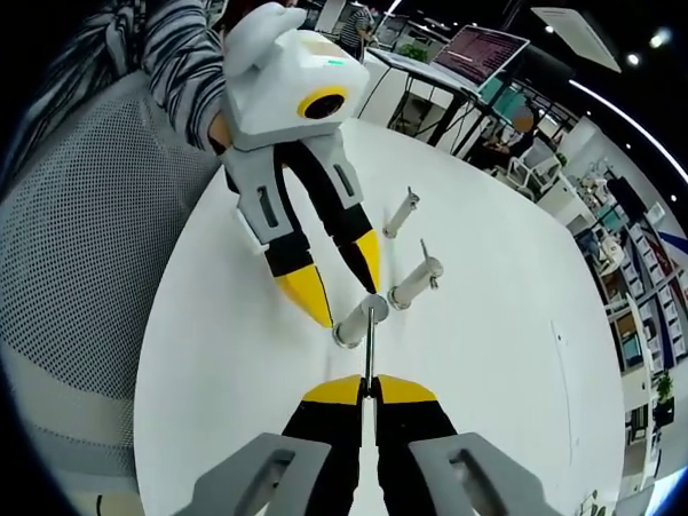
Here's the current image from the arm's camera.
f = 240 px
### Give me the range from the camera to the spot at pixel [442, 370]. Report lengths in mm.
around 208 millimetres

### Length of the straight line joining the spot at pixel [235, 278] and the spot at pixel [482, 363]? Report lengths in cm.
around 27.5 centimetres

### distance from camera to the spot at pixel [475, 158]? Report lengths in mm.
around 1872 millimetres

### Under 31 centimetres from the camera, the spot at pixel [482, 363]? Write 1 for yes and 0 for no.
1

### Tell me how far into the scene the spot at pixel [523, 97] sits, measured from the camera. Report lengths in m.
around 1.023 metres

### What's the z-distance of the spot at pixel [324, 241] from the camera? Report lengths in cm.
around 25.5 centimetres

